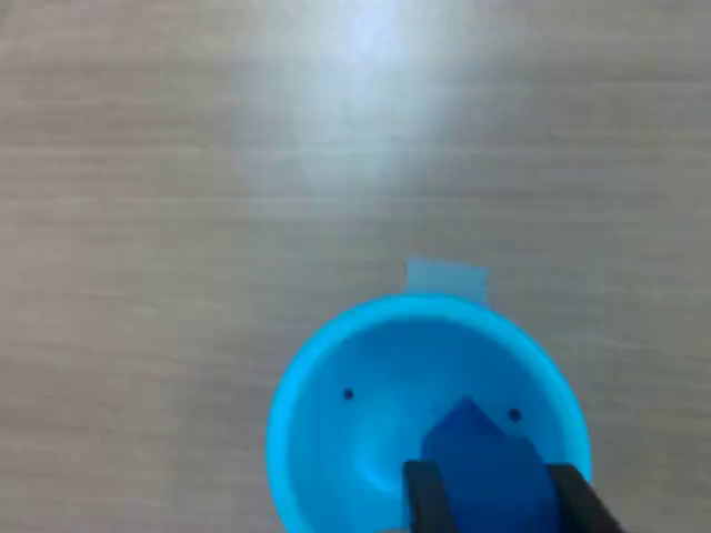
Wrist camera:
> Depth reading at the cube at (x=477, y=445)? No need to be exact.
The camera is 16 cm from the cube at (x=477, y=445).
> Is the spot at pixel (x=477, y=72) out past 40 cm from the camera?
No
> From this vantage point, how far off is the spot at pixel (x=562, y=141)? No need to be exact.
That's 27 cm.
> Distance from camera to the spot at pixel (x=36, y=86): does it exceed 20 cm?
Yes
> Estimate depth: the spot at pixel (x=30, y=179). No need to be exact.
Depth: 30 cm.
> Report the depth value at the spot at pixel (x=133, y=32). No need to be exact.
Roughly 29 cm.
